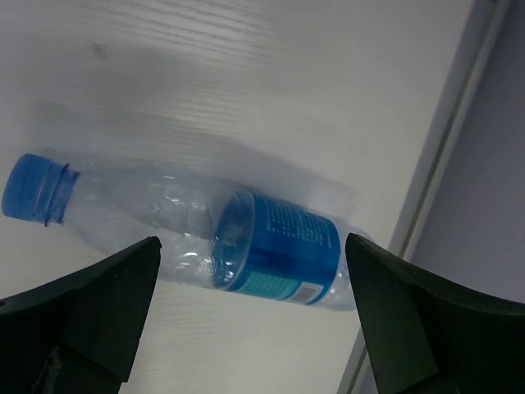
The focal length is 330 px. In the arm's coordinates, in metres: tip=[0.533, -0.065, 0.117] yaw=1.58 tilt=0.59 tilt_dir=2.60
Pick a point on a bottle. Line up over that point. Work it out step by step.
Bottle: pixel (230, 238)
Where the gripper would land: (215, 184)
Error right in the image: about -0.001 m
Error up in the image: about -0.021 m
Image right, in the arm's axes = (cos(yaw), sin(yaw)) = (cos(1.58), sin(1.58)) = (-0.009, 1.000)
Image up, in the arm's axes = (-sin(yaw), cos(yaw)) = (-1.000, -0.009)
Move = error right * image right + error up * image up = -0.001 * (-0.009, 1.000) + (-0.021) * (-1.000, -0.009) = (0.021, -0.001) m
Goal = tip + move = (0.533, -0.065) + (0.021, -0.001) = (0.554, -0.066) m
Distance to move = sqrt(0.021^2 + (-0.001)^2) = 0.021 m
Already lined up (within 0.02 m)? 0.021 >= 0.02, so no
